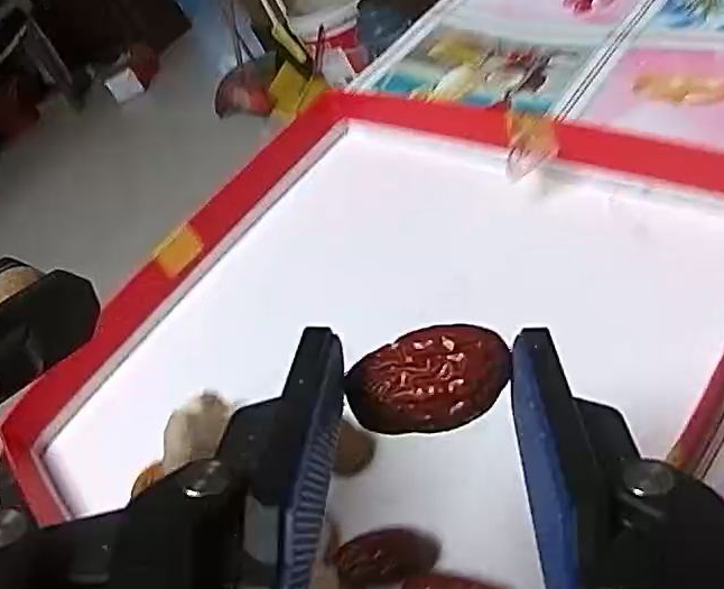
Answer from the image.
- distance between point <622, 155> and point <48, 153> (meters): 3.452
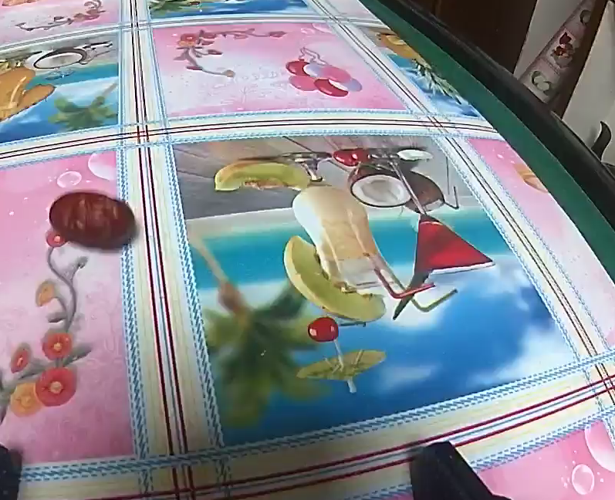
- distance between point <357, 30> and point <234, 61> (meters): 0.113
